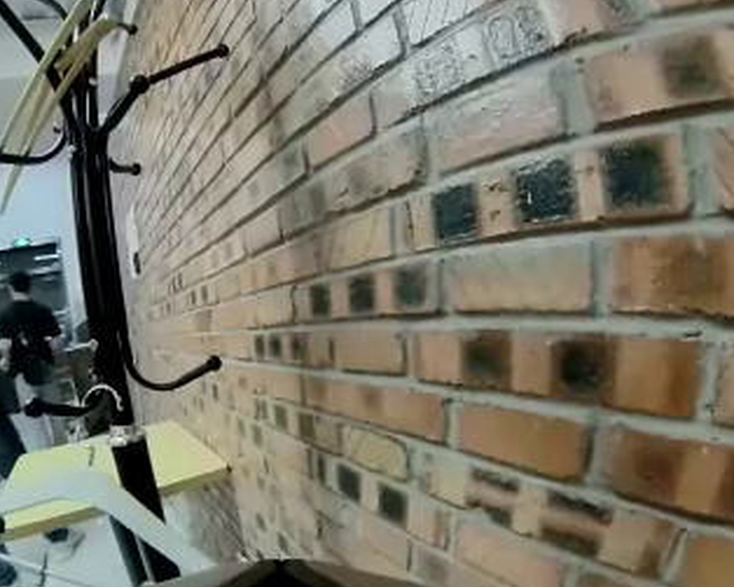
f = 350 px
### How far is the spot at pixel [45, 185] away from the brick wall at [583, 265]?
About 696.6 cm

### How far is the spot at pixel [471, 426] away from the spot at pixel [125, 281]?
About 211.7 cm

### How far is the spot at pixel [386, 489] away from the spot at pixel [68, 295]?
About 647.8 cm

